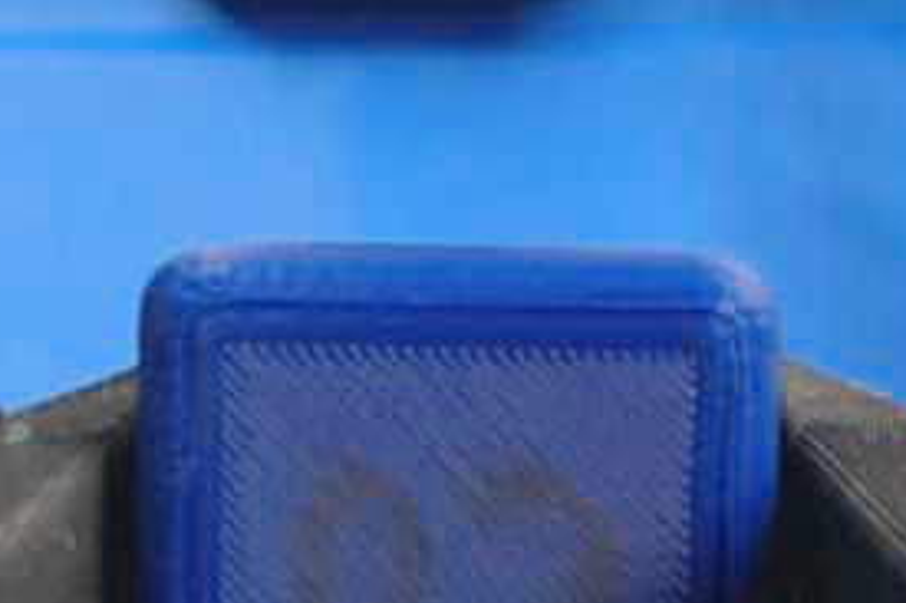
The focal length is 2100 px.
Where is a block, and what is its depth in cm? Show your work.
Pixel: (456, 555)
Opposite edges: (137, 548), (766, 559)
Size in pixels = √((766 - 137)² + (559 - 548)²) = 629 px
True size ≈ 4.1 cm
Depth = focal length · true size / size in pixels = 2100 · 4.1 / 629 = 13.7 cm
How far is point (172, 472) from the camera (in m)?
0.138
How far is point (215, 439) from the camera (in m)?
0.137
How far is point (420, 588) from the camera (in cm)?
13.7
